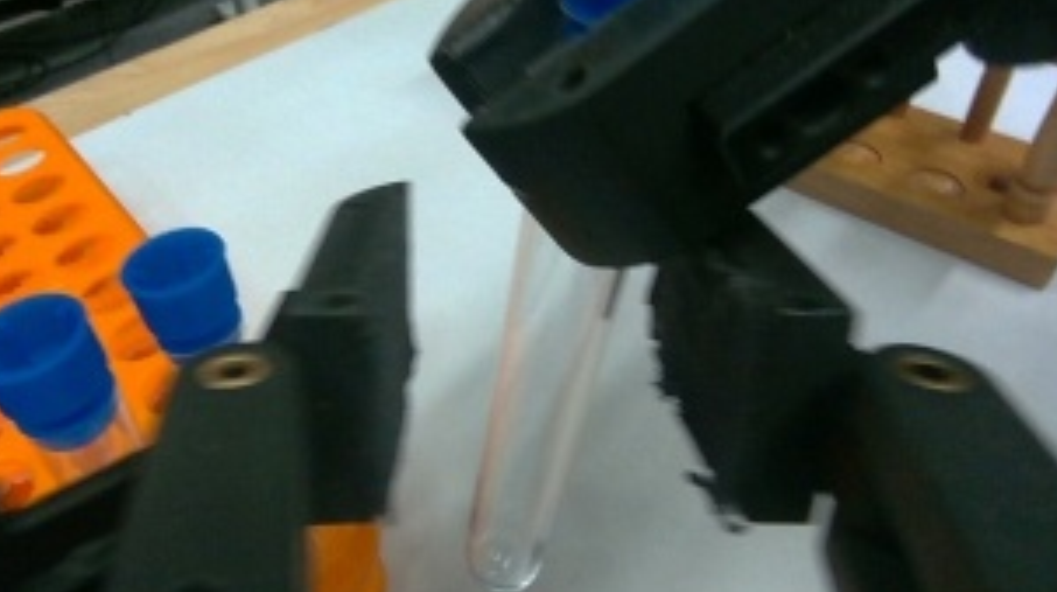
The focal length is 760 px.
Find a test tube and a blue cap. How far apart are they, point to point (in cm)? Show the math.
Test tube: pixel (36, 352), depth ~ 10.6 cm
Blue cap: pixel (173, 274), depth ~ 12.3 cm
Gap in the image plane ~ 1.6 cm
Depth gap = 12.3 - 10.6 = 1.7 cm
Distance = sqrt(gap in the image plane**2 + depth gap**2) = sqrt(1.6**2 + 1.7**2) = 2.3 cm
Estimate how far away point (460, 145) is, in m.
0.346
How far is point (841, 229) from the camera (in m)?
0.290
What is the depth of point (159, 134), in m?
0.366
